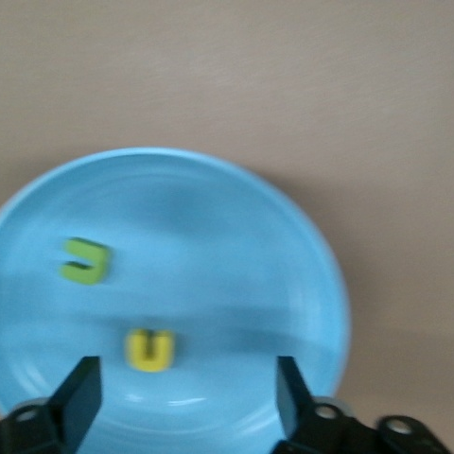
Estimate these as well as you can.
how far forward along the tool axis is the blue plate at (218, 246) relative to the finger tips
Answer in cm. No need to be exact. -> Roughly 4 cm.
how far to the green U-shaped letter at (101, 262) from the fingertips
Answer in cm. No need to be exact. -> Looks like 8 cm.
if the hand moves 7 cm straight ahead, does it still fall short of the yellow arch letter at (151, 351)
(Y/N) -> N
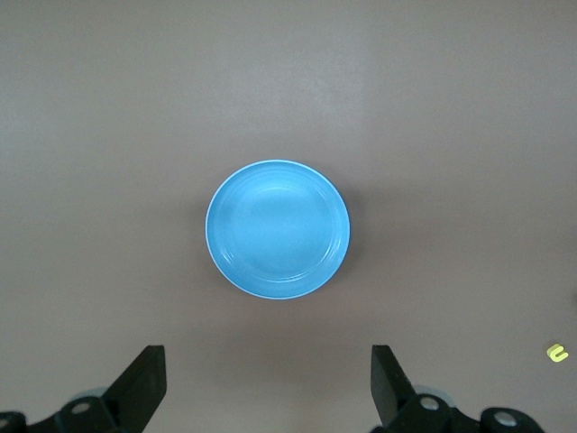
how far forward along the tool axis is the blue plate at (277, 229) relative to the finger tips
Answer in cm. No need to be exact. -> Roughly 34 cm.
